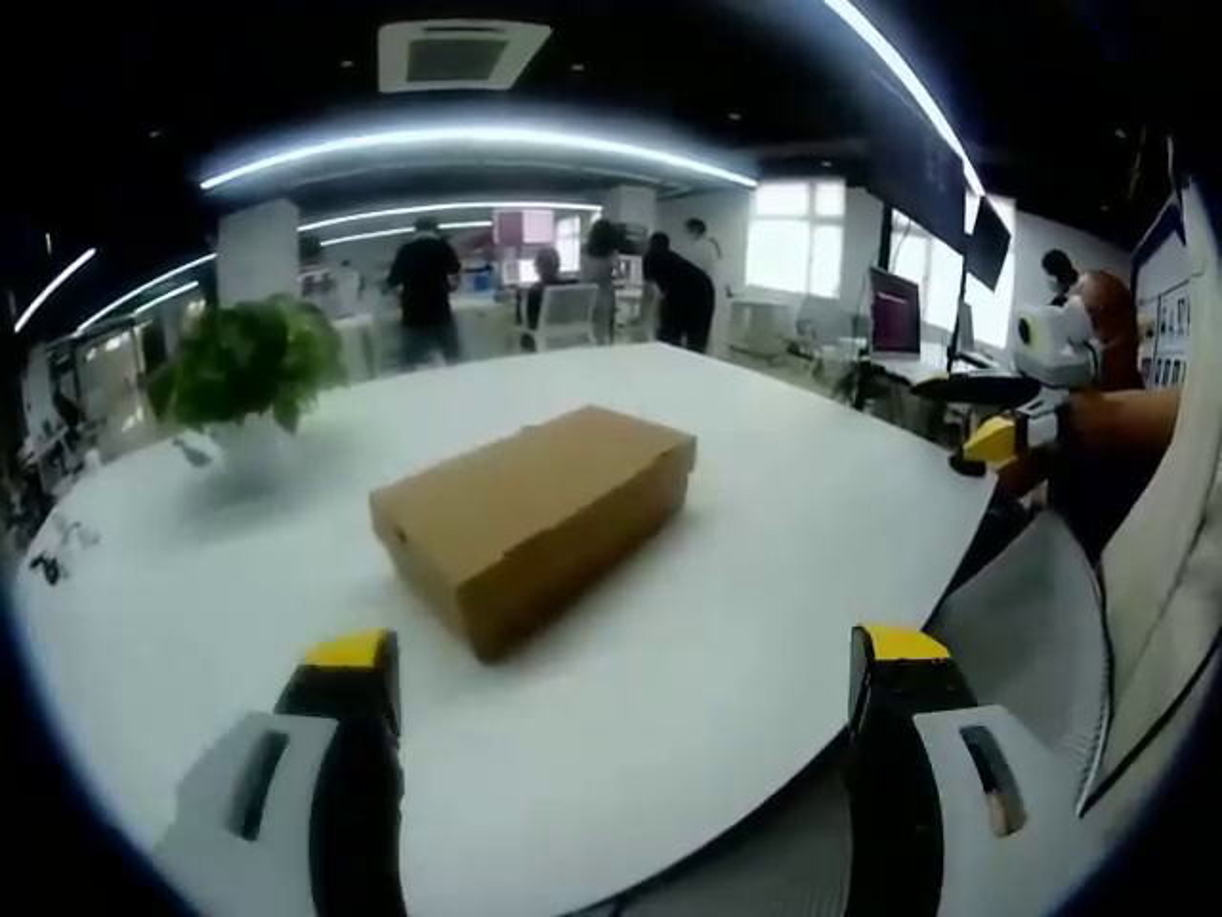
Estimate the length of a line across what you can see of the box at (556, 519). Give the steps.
True size ≈ 16.4 cm
Endpoints: (500, 441), (599, 578)
Apparent size = √((599 − 500)² + (578 − 441)²) = 169 px
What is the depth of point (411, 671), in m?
0.24
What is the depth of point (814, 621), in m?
0.31
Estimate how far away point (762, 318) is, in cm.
470.6
